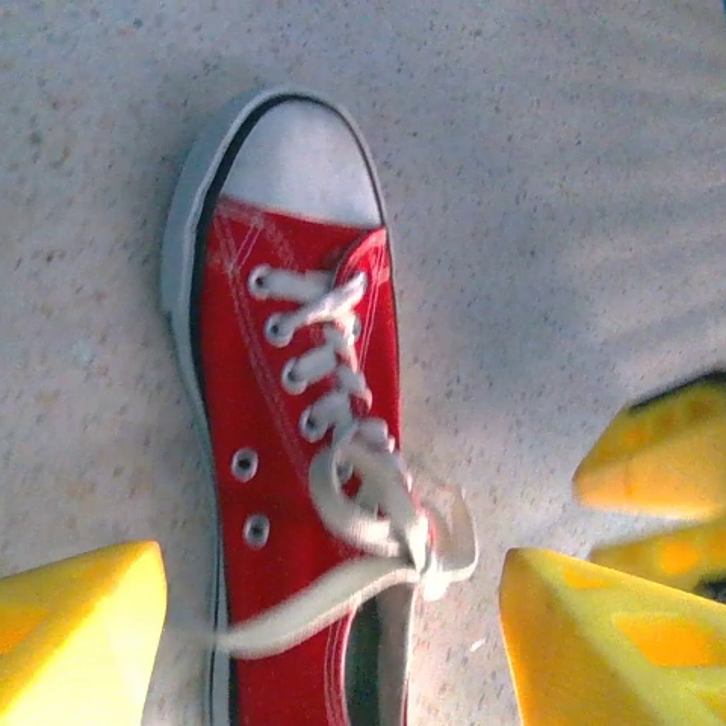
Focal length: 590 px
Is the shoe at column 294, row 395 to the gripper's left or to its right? left
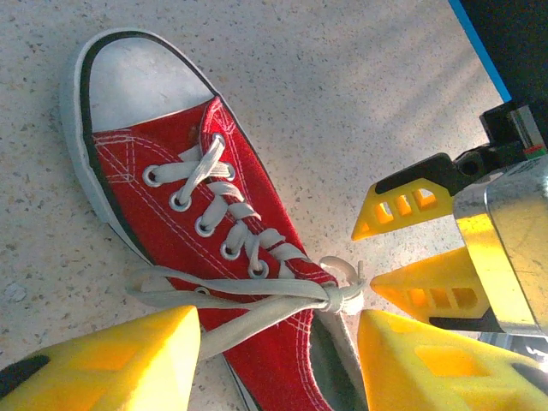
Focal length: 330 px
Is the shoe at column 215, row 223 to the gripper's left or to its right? left
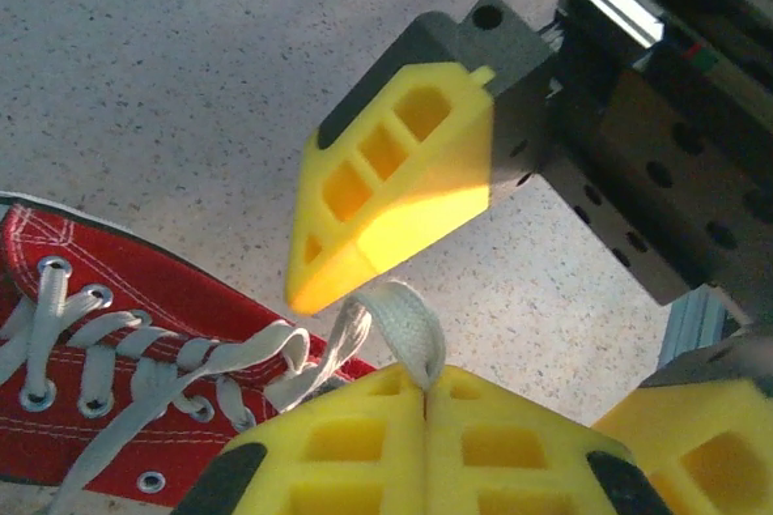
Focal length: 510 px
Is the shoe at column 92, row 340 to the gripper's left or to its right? left
